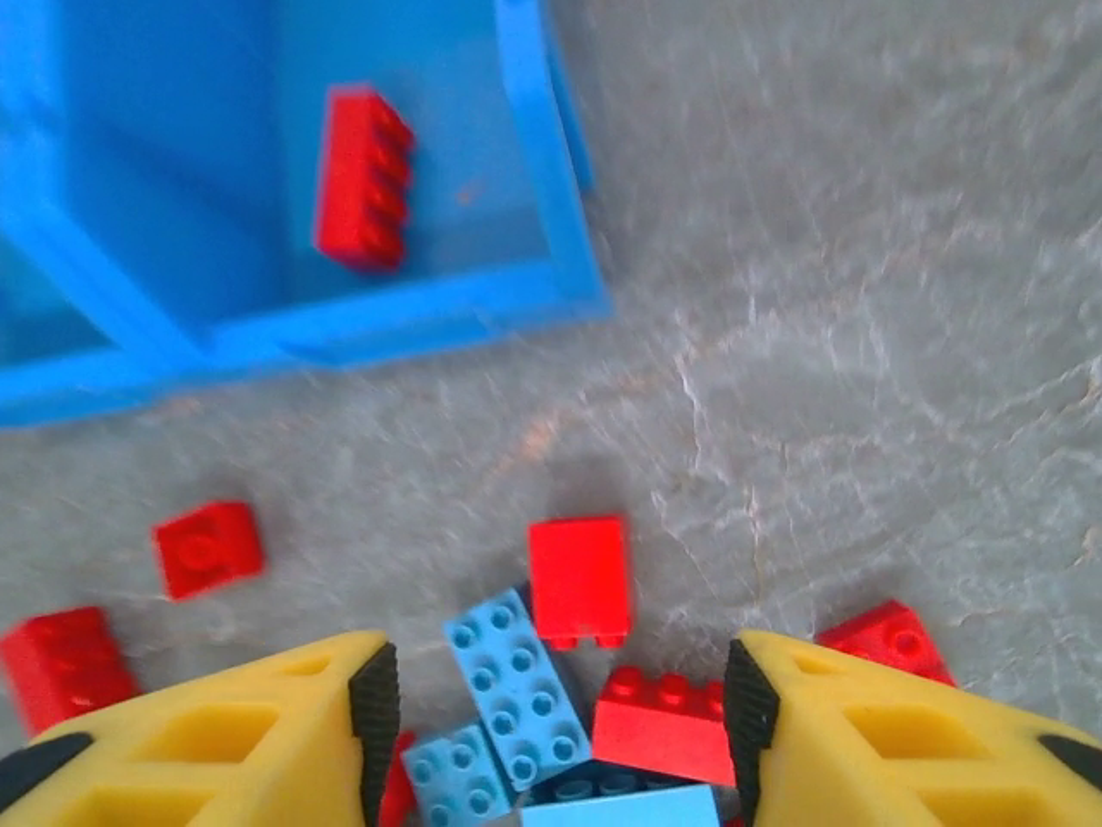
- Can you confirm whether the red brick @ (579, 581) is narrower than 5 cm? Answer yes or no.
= yes
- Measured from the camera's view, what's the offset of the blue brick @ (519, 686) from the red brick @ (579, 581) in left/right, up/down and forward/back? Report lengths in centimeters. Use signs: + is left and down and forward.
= (+2.1, +4.1, +1.2)
